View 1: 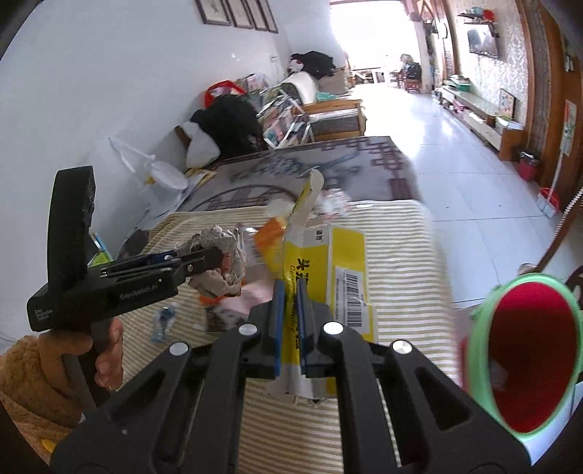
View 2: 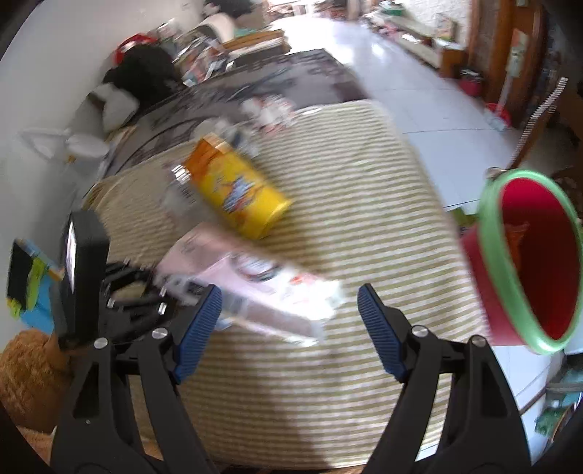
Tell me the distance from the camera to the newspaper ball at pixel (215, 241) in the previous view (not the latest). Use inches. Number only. 7.3
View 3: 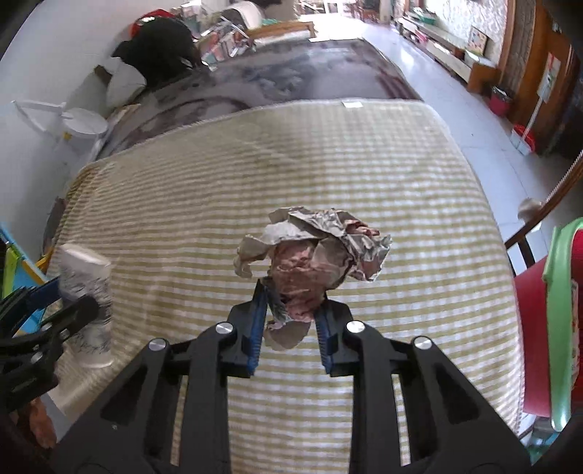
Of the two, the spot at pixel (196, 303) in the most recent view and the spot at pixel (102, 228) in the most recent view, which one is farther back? spot at pixel (102, 228) in the most recent view
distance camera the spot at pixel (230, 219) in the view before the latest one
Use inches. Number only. 9.3
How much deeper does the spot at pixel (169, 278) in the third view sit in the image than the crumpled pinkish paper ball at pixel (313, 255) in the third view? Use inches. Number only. 3.8
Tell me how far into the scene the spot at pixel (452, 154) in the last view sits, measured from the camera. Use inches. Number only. 7.8
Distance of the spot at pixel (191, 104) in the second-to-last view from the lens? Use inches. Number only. 19.6
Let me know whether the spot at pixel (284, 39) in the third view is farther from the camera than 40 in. Yes.
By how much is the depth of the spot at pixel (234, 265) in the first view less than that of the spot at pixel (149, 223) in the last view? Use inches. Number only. 1.4
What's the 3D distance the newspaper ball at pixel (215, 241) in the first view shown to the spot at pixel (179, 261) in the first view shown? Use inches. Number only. 1.5
